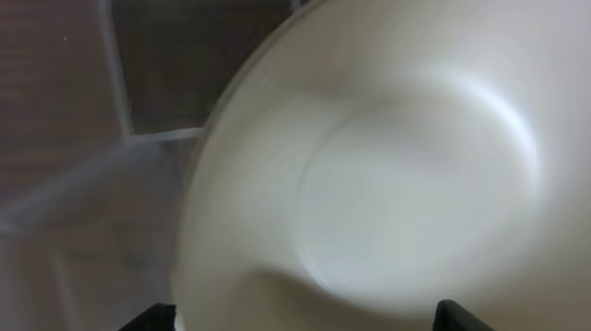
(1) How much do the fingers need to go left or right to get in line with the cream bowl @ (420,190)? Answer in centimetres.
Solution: 5.2 to the right
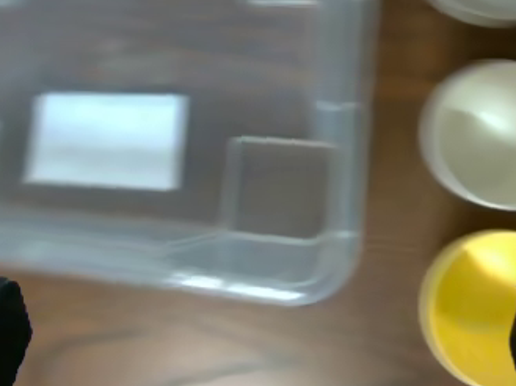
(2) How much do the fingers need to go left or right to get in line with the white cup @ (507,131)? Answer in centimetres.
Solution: 15.7 to the right
